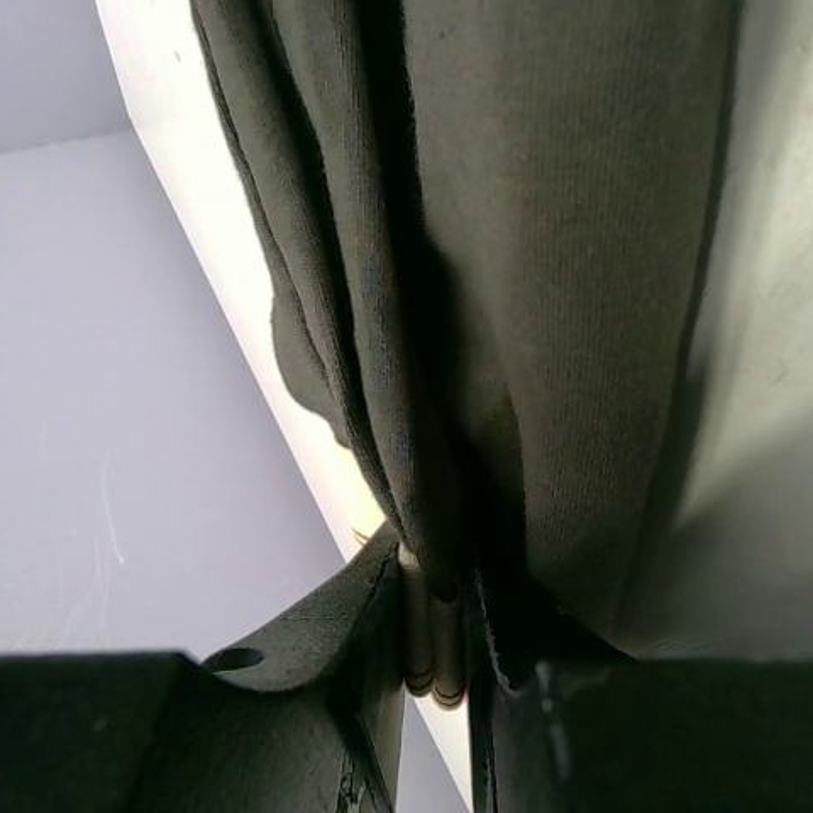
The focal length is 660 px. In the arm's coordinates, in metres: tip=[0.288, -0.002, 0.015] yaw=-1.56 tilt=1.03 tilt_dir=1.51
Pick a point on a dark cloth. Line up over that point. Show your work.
Dark cloth: pixel (478, 178)
Spot straight below the gripper: (480, 503)
Gap right in the image ≈ 0.016 m
Gap up in the image ≈ 0.087 m
Image right, in the arm's axes = (cos(yaw), sin(yaw)) = (cos(-1.56), sin(-1.56)) = (0.011, -1.000)
Image up, in the arm's axes = (-sin(yaw), cos(yaw)) = (1.000, 0.011)
Move = gap right * image right + gap up * image up = 0.016 * (0.011, -1.000) + 0.087 * (1.000, 0.011) = (0.087, -0.015) m
Goal = tip + move = (0.288, -0.002) + (0.087, -0.015) = (0.375, -0.017) m
Distance to move = sqrt(0.087^2 + (-0.015)^2) = 0.088 m
Already lined up (within 0.02 m)? 0.088 >= 0.02, so no
